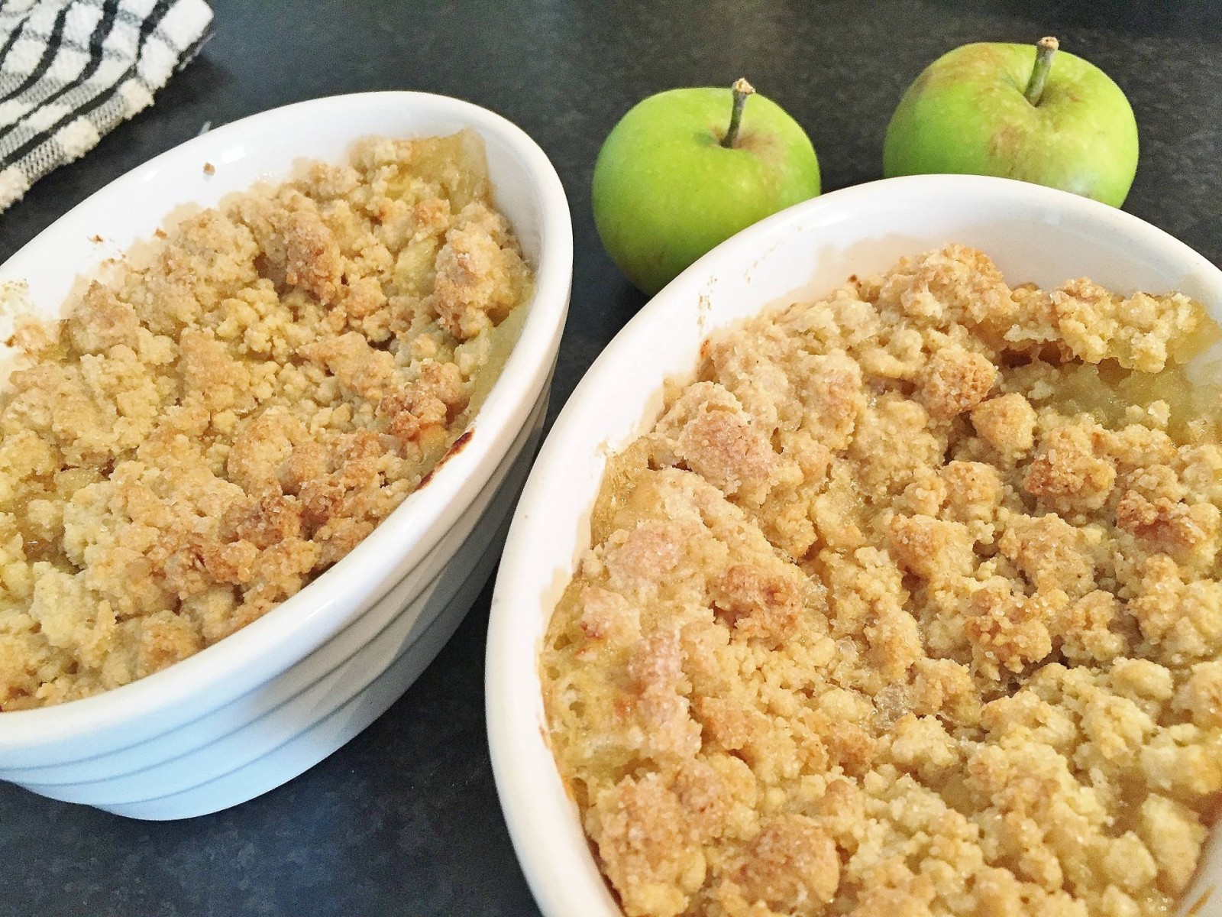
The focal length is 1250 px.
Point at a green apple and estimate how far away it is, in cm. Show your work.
Position in the image: (1017, 121)
Edges: (897, 109), (1136, 134)
Span in the image = √((1136 - 897)² + (134 - 109)²) = 240 px
Real span ≈ 7.5 cm
Distance from the camera = focal length × real span / span in the image = 1250 × 7.5 / 240 = 39.1 cm
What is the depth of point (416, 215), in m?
0.36
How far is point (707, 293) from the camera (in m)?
0.33
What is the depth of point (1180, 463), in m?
0.30
